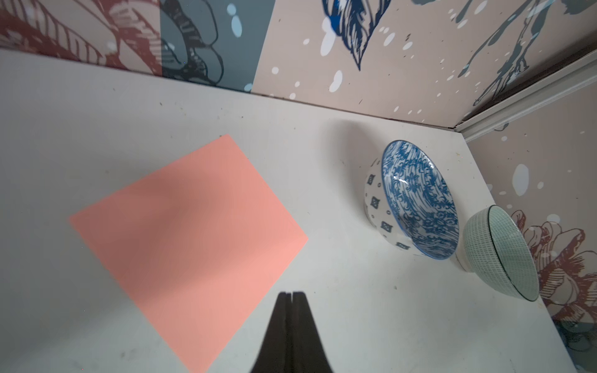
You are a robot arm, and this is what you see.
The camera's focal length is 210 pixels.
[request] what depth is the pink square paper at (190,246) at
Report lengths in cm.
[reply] 14.8
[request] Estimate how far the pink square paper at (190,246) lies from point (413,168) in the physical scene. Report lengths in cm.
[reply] 25.0
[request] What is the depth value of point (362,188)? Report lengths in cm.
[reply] 25.9
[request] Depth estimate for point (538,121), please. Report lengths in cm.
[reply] 44.9
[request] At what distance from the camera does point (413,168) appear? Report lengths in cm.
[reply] 25.6
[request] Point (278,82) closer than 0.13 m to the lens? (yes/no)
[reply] no
